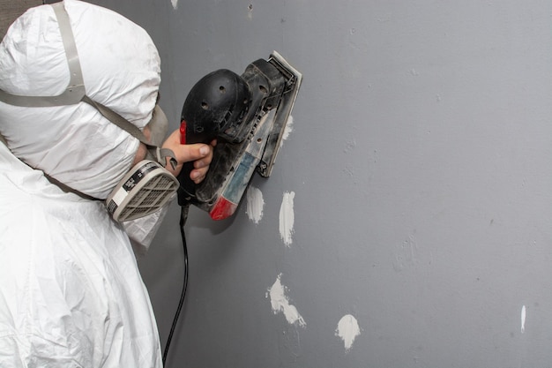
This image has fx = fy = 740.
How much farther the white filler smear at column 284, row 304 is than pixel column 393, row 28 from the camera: 21.8 centimeters.
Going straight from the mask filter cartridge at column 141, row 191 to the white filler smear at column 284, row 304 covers 32.8 centimeters.
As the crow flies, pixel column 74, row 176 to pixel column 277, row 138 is 31.6 centimeters.
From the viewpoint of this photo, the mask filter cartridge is 105.3 centimeters away.
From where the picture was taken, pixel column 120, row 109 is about 101.3 centimeters away.
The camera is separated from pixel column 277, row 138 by 115.7 centimeters.
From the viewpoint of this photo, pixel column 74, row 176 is 104.1 centimeters away.
